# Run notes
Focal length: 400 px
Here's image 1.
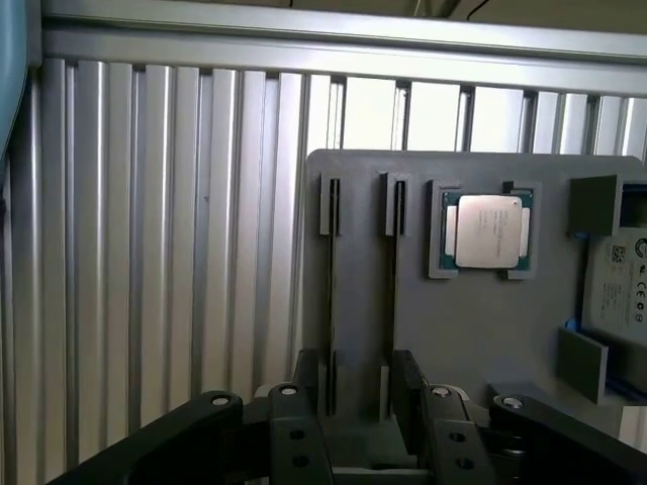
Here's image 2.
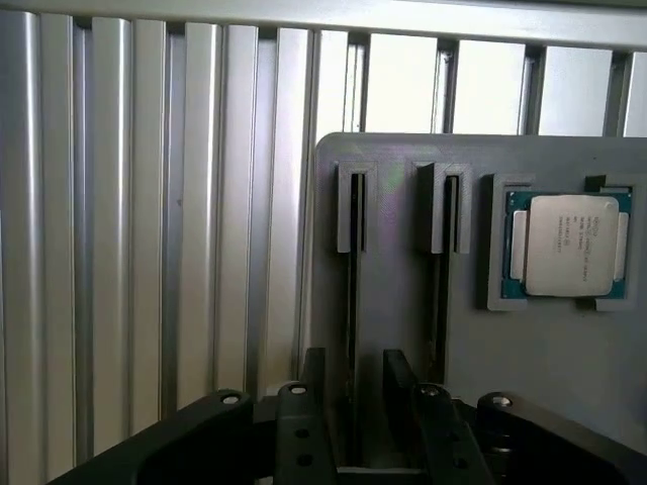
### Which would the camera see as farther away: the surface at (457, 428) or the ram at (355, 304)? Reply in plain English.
The ram at (355, 304) is more distant.

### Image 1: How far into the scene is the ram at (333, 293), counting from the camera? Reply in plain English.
The depth is 240 millimeters.

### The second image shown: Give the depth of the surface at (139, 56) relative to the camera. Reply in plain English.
Depth: 173 millimeters.

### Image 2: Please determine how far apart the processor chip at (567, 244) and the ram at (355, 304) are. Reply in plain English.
Best guess: 91 millimeters.

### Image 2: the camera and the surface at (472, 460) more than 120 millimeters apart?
nope

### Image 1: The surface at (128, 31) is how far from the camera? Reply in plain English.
About 236 millimeters.

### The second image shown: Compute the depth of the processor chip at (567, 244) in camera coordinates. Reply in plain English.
The depth is 163 millimeters.

